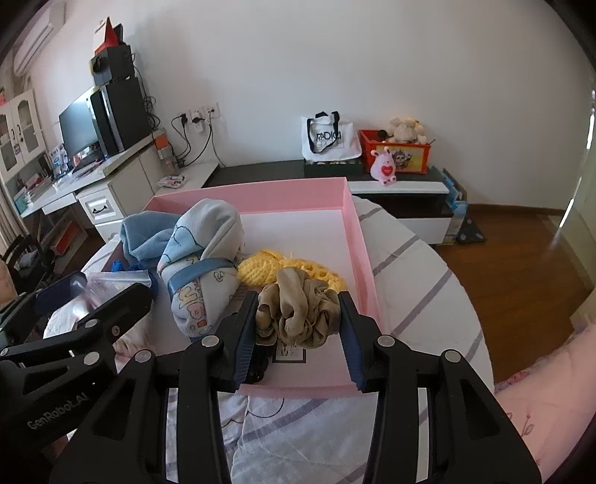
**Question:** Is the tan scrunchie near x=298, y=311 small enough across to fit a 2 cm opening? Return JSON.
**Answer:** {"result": false}

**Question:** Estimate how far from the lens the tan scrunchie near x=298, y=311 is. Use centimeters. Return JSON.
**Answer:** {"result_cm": 9.6}

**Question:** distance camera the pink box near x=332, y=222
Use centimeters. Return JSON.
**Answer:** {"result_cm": 29.7}

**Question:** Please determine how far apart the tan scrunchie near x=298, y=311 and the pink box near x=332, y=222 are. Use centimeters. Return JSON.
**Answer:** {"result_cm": 21.4}

